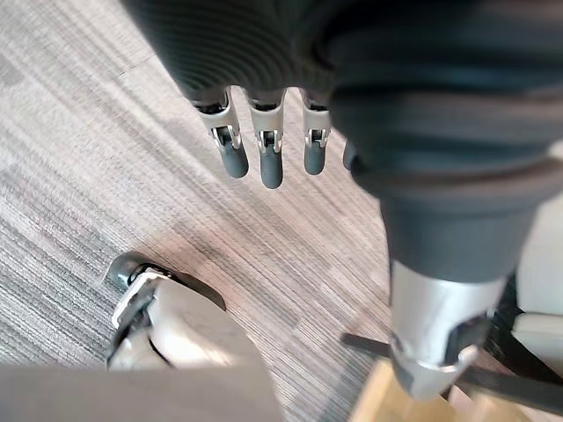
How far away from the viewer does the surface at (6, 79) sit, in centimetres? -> 39.9
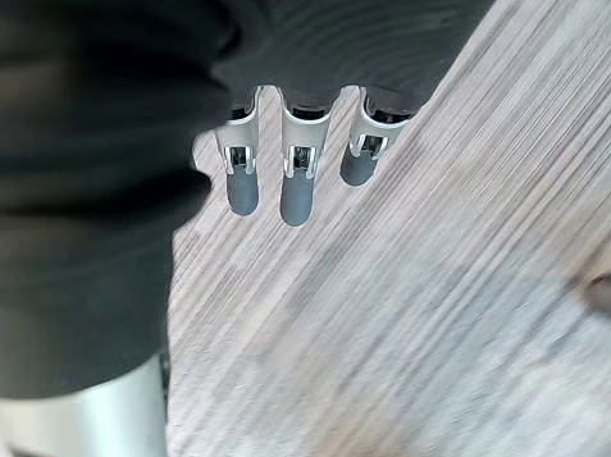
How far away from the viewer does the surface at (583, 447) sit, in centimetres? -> 45.4
